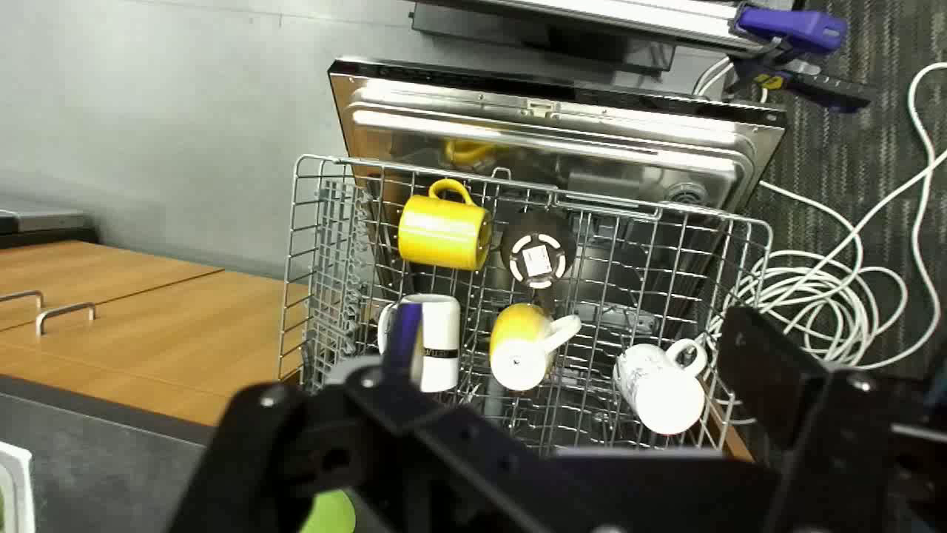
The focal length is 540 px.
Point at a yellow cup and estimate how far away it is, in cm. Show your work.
Location: (445, 228)
Edge pixels: (401, 216), (491, 229)
Span in pixels = √((491 − 401)² + (229 − 216)²) = 91 px
Physical span ≈ 11.5 cm
Distance = focal length × physical span ÷ span in pixels = 540 × 11.5 ÷ 91 = 68.2 cm
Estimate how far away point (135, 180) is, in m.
1.509
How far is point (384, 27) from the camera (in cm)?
130.6
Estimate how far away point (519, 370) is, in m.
0.638
